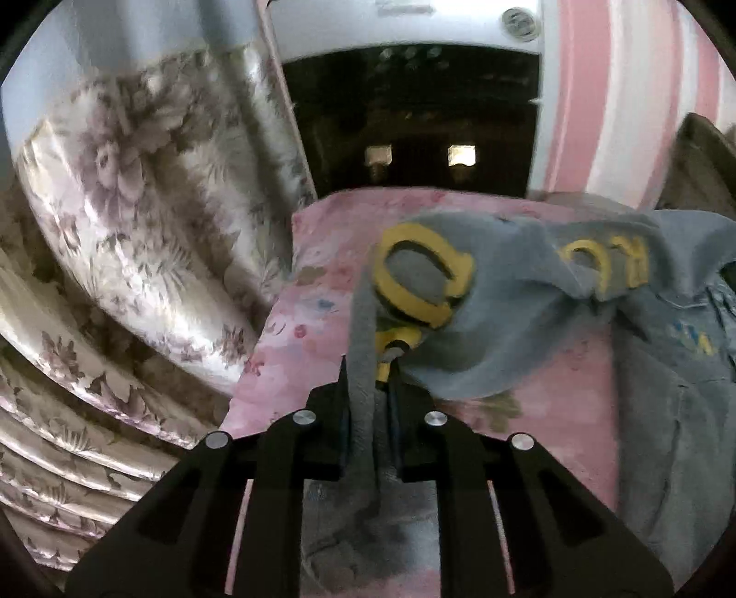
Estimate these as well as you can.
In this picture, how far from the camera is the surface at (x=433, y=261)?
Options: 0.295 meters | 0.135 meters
0.135 meters
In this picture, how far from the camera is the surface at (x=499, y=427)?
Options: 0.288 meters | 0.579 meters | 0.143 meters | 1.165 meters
0.143 meters
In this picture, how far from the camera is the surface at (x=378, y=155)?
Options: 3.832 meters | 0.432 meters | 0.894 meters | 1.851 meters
0.432 meters
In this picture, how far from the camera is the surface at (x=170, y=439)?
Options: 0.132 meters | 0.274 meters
0.274 meters
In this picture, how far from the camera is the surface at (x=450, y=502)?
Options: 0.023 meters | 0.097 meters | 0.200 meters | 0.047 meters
0.047 meters
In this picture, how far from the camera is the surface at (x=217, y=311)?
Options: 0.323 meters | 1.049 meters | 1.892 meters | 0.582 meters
0.323 meters
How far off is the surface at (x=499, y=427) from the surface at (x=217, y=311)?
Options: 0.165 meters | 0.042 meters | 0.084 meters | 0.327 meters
0.327 meters
